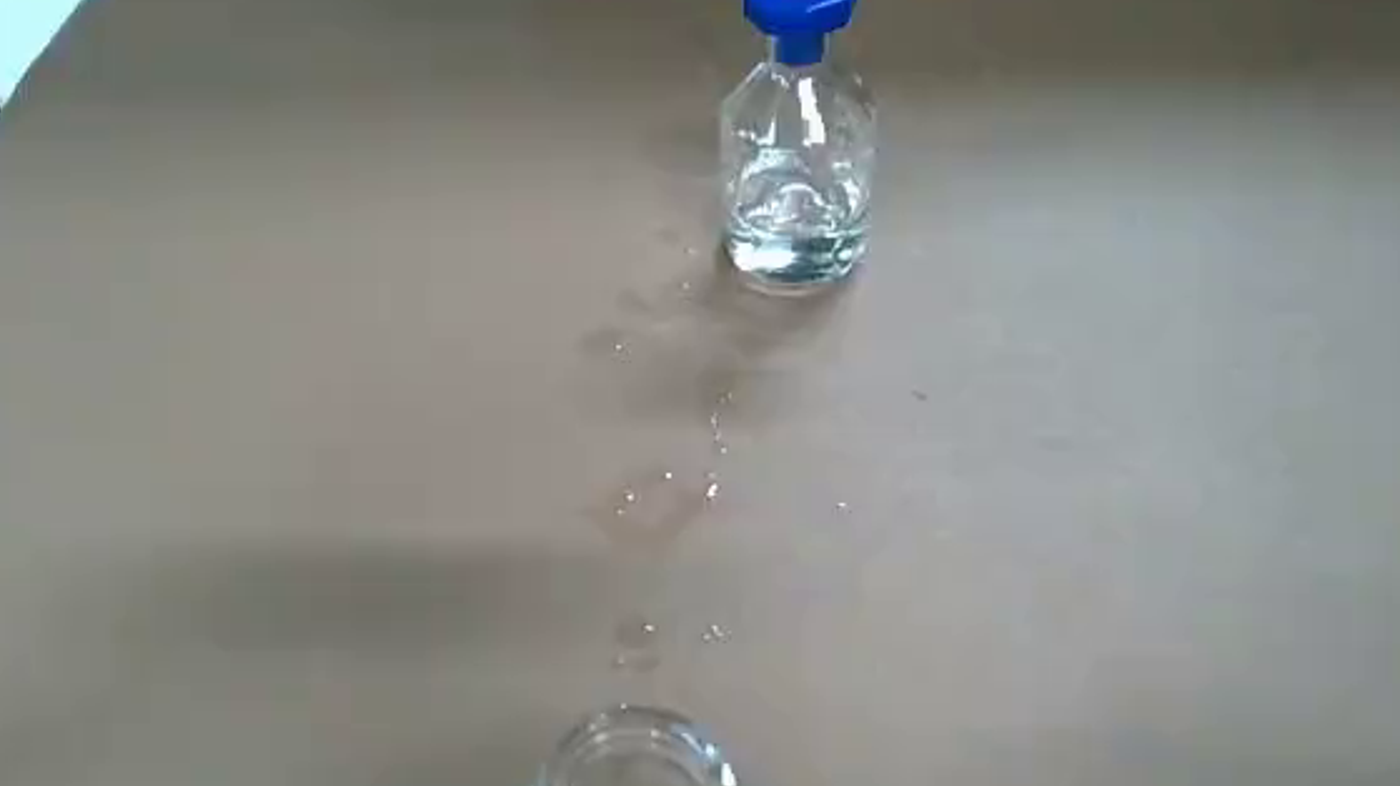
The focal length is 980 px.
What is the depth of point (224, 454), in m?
0.355
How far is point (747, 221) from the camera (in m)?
0.369
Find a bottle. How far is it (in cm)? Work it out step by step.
Pixel: (797, 121)
Endpoints: (722, 122), (875, 122)
Apparent span = 875 − 722 = 153 px
Real span ≈ 5.5 cm
Depth = focal length × real span / apparent span = 980 × 5.5 / 153 = 35.2 cm
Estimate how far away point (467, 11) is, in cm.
51.9
